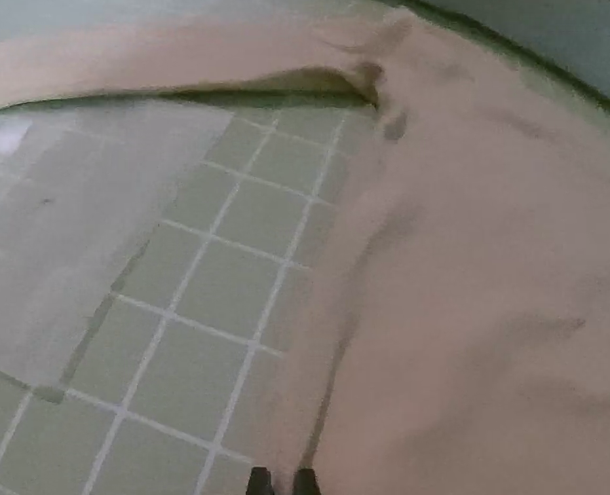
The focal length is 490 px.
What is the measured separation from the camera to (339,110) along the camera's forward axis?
0.349 m

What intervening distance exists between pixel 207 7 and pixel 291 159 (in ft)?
0.772

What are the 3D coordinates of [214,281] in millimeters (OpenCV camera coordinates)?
(-43, 15, 232)

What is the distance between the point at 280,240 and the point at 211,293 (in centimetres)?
4.9

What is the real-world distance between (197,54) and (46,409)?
28.9cm

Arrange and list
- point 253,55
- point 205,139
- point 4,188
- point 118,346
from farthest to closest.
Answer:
1. point 253,55
2. point 205,139
3. point 4,188
4. point 118,346

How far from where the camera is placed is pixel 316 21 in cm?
44.4

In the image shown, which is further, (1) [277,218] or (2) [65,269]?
(1) [277,218]

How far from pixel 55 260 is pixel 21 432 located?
8.8 cm

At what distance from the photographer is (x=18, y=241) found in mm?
223

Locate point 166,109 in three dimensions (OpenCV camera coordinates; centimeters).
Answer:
(-9.0, -9.6, 31.3)

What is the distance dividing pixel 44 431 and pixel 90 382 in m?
0.029

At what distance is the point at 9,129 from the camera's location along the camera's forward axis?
27.3 cm

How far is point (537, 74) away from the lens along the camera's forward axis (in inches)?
18.96

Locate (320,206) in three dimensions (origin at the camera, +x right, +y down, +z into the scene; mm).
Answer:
(8, -23, 278)

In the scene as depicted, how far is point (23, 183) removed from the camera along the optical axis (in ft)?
0.815

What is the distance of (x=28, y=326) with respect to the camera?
195mm

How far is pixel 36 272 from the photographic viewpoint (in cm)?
21.4

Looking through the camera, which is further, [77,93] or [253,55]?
[253,55]

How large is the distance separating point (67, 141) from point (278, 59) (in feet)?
0.584

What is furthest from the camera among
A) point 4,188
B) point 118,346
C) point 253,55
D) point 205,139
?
point 253,55

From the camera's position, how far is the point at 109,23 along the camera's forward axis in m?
0.382

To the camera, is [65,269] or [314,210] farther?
[314,210]
